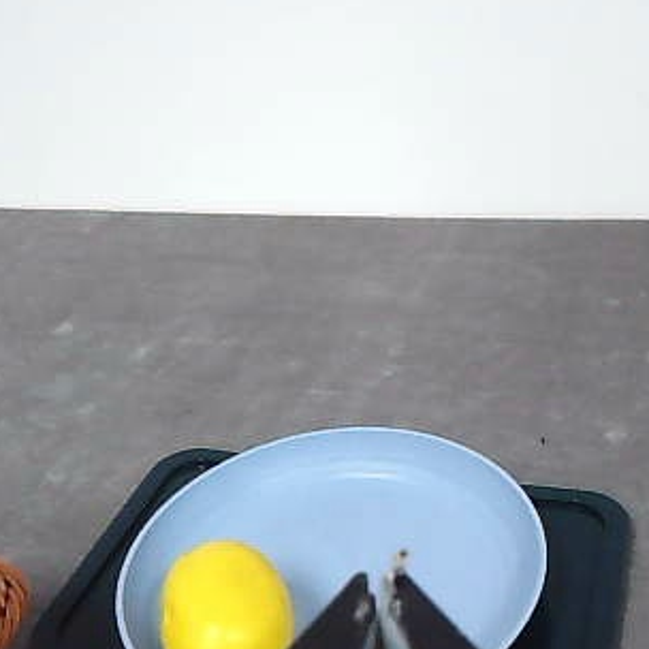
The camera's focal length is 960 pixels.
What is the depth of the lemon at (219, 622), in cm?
39.0
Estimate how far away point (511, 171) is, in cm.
77.3
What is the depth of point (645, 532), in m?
0.485
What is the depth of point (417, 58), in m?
0.742
